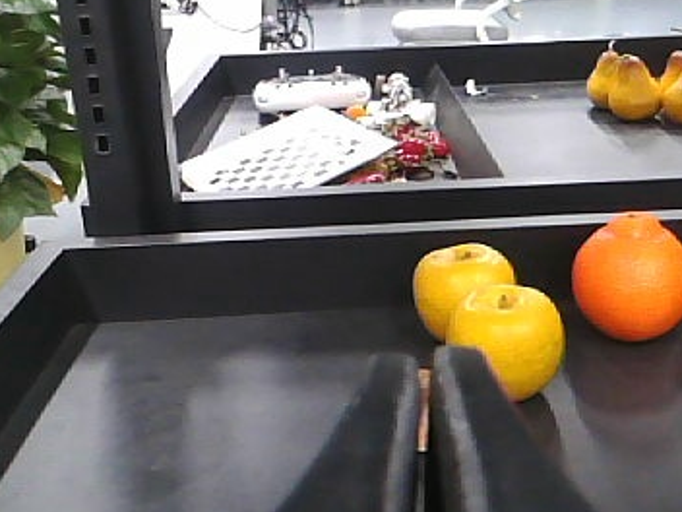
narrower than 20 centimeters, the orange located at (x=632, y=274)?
Yes.
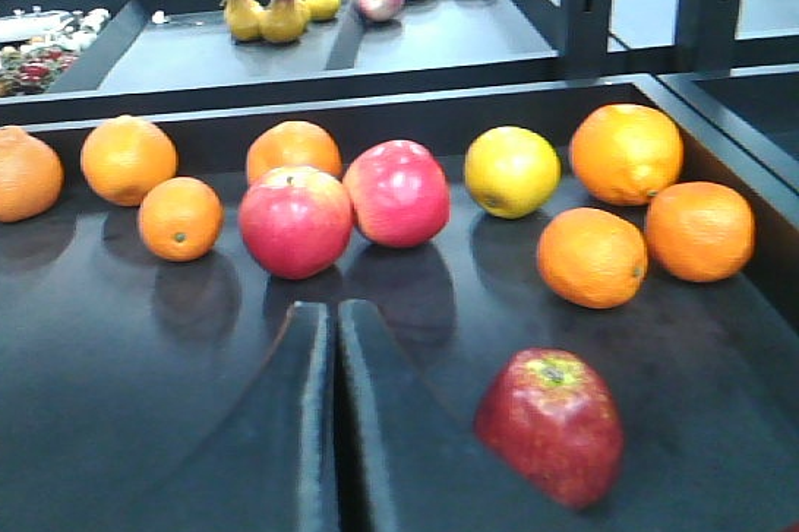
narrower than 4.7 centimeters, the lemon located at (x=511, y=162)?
No.
